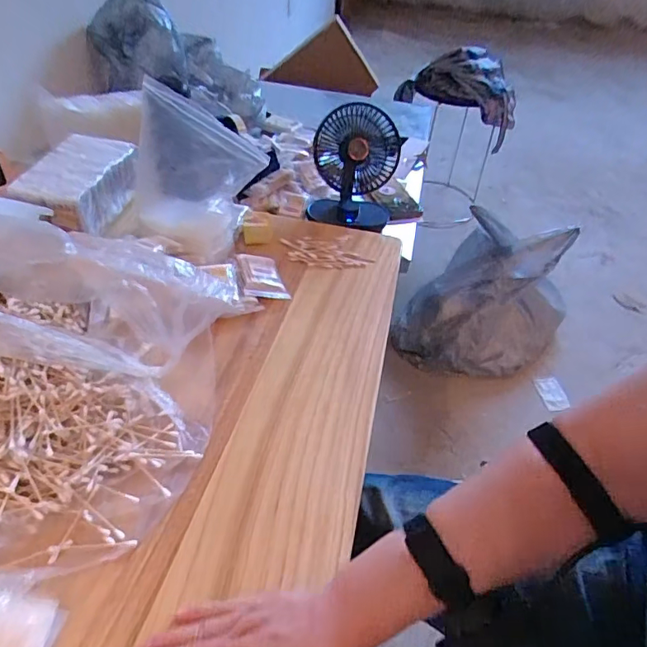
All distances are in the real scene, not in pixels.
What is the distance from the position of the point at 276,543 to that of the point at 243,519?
40mm

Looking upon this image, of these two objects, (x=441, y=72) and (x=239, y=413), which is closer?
(x=239, y=413)

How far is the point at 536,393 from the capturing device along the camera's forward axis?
1265mm

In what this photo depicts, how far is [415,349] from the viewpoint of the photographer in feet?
4.285

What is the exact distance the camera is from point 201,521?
467mm

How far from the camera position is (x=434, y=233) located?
177.6 cm

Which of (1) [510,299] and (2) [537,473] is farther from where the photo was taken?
(1) [510,299]

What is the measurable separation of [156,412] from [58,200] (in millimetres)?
368

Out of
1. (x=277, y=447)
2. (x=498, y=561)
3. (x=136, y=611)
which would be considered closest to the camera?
(x=498, y=561)

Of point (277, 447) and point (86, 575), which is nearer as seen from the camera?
point (86, 575)

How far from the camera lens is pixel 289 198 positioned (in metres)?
0.924

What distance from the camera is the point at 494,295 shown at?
4.074 ft

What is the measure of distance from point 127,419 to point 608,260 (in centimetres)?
174.9

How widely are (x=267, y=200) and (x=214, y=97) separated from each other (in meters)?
0.494

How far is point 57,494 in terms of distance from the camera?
45.8 centimetres

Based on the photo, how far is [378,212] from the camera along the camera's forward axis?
0.960 metres

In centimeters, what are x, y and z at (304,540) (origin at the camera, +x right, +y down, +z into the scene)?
(-1.8, 19.8, 45.7)

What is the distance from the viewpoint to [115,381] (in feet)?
1.765

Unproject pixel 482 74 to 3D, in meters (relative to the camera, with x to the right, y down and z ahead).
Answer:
(0.506, -0.793, 1.598)

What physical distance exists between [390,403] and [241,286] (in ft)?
2.165

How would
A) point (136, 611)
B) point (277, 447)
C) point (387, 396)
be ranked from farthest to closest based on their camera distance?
1. point (387, 396)
2. point (277, 447)
3. point (136, 611)

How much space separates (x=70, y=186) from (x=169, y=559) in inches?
21.59

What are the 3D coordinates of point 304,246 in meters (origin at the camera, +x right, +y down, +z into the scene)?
(-0.031, -0.122, 0.792)
